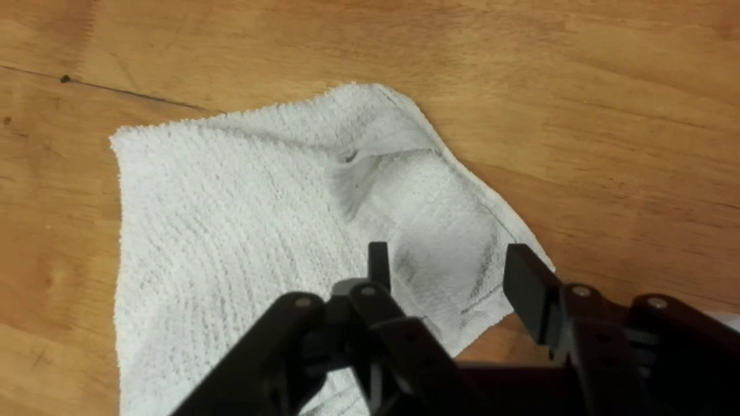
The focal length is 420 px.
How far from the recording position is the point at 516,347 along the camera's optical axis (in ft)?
0.686

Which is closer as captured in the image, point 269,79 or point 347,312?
point 347,312

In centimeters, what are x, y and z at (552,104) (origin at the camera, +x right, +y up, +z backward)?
(8.7, 5.1, -20.4)

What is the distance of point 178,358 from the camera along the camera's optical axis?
0.706ft

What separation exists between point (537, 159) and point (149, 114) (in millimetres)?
213

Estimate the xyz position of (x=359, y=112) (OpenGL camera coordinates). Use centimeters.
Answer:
(-0.6, 5.0, -21.6)

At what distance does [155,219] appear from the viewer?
23.0cm

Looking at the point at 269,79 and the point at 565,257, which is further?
the point at 269,79

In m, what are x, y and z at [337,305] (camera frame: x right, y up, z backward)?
(-0.010, -0.028, -0.125)

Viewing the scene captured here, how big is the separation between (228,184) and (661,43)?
220 millimetres

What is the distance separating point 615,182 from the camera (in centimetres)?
19.8

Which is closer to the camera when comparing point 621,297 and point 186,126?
point 621,297

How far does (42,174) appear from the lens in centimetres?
25.4

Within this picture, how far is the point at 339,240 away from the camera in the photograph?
0.213 meters

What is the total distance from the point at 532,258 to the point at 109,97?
24.7 cm

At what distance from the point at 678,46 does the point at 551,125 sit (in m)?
0.065

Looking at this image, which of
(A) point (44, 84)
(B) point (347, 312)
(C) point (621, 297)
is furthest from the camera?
(A) point (44, 84)

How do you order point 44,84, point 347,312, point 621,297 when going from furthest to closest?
point 44,84, point 621,297, point 347,312

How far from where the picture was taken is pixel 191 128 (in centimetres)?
23.0

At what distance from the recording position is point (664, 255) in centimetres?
19.4

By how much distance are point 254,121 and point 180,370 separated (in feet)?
0.438

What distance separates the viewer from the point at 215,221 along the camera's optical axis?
224mm

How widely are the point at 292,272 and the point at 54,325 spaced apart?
0.507 ft
